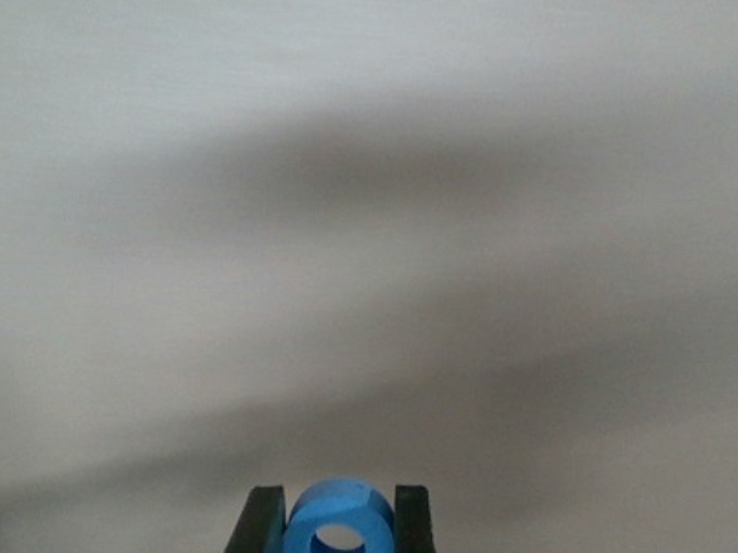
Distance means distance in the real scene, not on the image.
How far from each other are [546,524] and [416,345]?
0.070m

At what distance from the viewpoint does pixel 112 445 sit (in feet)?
0.688

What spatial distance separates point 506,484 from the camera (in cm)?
21.3

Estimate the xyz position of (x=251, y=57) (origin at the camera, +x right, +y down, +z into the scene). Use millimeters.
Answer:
(-30, -57, 183)

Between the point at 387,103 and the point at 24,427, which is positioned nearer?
the point at 387,103

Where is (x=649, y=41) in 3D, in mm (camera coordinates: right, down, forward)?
(73, -61, 182)

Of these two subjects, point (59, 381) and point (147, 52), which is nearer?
point (147, 52)

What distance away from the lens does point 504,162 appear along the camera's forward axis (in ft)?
0.622

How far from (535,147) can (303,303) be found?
76 millimetres

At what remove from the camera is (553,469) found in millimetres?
211

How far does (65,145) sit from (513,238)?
123 millimetres

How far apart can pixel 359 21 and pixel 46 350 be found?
126mm

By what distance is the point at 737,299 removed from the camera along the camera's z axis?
0.652 ft

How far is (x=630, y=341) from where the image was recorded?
202 millimetres

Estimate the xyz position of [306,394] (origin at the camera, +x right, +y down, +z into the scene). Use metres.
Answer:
(-0.018, 0.034, 0.206)

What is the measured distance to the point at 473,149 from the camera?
18.9cm

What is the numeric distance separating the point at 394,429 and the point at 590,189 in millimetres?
88

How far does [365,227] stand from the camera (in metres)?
0.194

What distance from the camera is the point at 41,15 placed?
18.1 centimetres

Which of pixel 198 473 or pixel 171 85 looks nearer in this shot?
pixel 171 85

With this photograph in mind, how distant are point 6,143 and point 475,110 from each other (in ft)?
0.410
